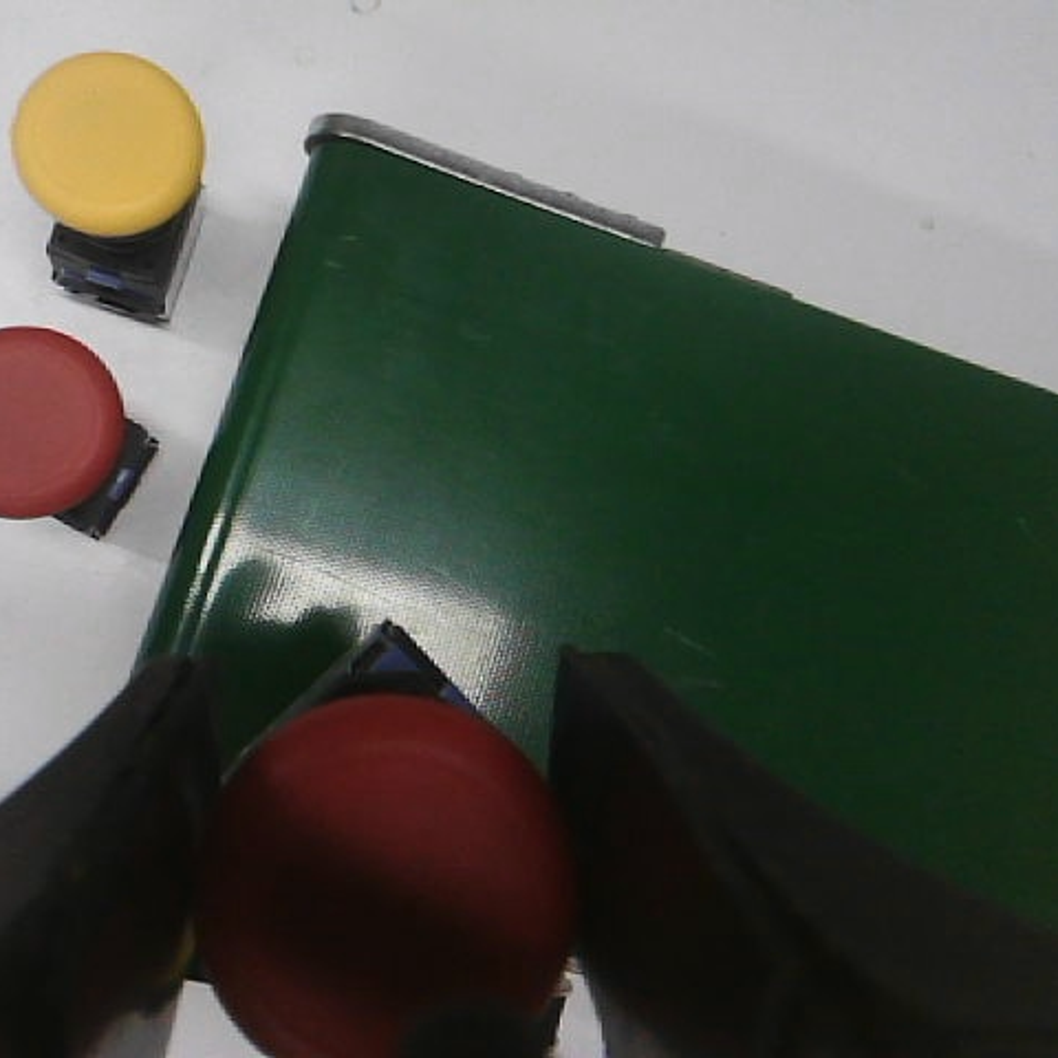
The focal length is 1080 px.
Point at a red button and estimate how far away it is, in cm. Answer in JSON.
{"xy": [20, 413], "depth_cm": 21.1}
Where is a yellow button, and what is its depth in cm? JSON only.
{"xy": [109, 137], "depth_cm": 22.0}
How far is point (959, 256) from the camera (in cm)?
32.9
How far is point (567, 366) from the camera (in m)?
0.234
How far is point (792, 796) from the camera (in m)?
0.089
